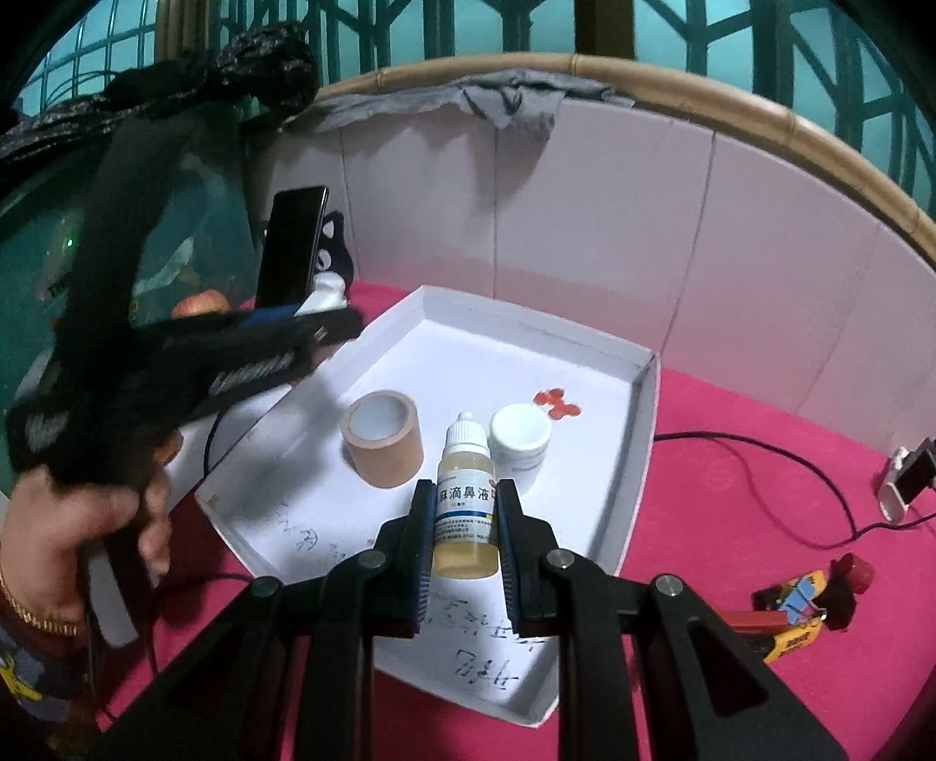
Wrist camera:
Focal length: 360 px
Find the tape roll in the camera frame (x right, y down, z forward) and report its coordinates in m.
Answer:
[-0.051, 0.027, 0.224]
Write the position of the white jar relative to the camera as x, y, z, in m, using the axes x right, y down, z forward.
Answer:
[0.032, 0.025, 0.201]
